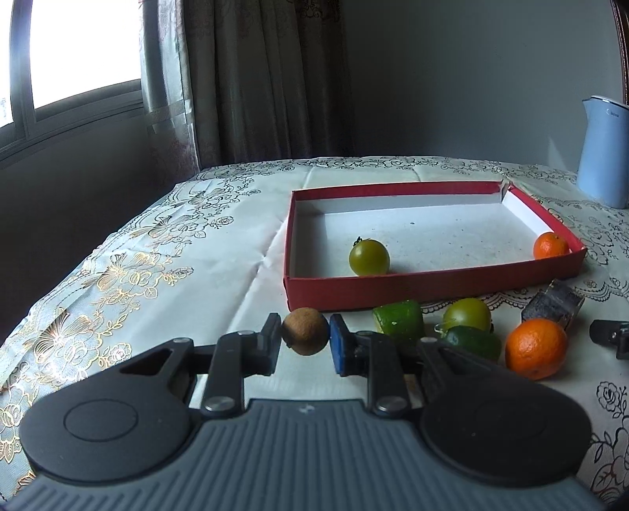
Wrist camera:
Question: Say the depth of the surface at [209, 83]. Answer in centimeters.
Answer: The surface at [209, 83] sits about 64.1 cm away.

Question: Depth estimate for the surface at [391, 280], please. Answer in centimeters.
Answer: The depth is 20.3 cm.

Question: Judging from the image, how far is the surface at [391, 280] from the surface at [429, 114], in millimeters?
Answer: About 1147 mm, straight-line.

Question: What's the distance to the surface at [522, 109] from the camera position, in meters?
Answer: 0.826 m.

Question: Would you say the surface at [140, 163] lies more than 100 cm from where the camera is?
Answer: No.

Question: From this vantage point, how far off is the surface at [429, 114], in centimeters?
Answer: Close to 107.2 cm.

